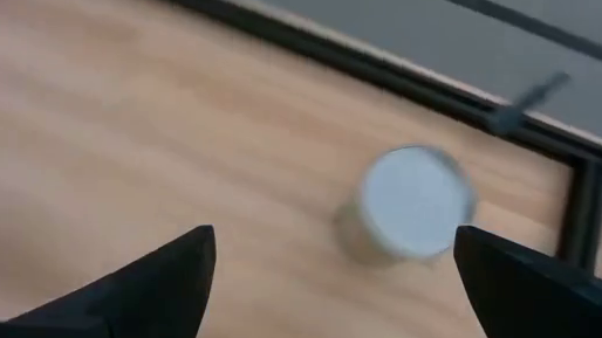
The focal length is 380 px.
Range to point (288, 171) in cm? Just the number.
33.2
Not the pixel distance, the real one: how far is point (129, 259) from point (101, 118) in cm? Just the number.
12.9
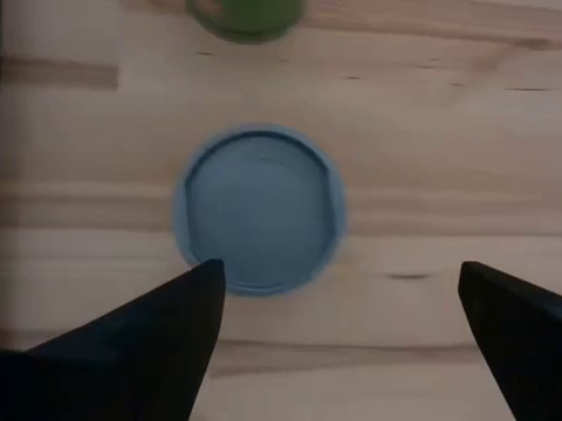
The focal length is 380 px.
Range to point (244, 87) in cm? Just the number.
20.4
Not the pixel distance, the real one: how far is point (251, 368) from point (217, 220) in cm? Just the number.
9.5
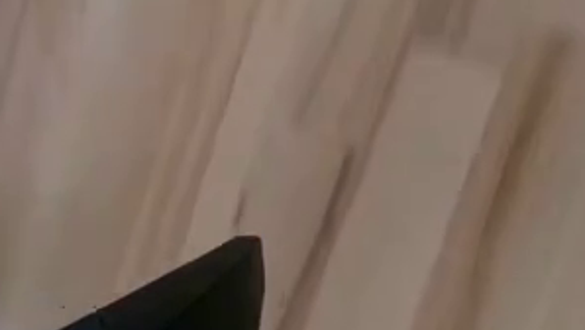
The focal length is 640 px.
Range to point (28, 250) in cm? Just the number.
34.9
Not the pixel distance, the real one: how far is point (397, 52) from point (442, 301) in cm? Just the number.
11.1
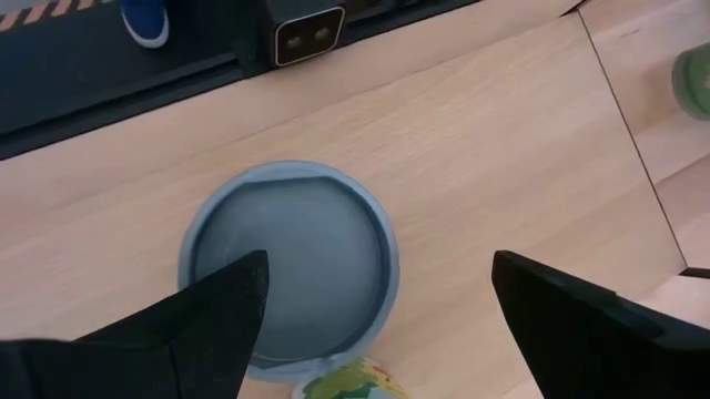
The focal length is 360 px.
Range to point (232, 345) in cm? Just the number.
8.0
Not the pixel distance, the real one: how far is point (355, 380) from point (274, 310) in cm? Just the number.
9.9
